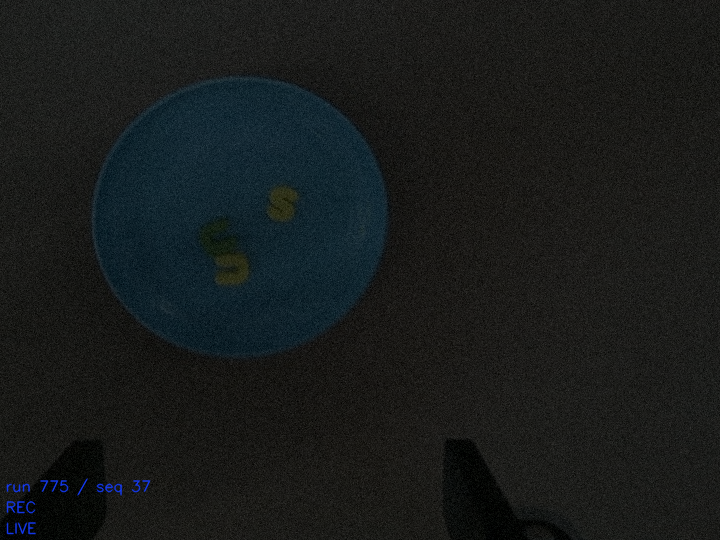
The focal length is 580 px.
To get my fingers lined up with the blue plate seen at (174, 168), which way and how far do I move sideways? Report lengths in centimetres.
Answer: left 8.3
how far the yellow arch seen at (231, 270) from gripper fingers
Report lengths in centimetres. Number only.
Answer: 26.2
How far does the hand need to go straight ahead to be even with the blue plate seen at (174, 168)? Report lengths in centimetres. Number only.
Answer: 23.3
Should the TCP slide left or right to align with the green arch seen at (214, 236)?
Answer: left
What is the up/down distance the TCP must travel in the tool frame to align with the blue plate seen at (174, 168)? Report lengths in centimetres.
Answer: up 8.6
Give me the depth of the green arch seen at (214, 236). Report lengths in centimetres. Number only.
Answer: 41.0
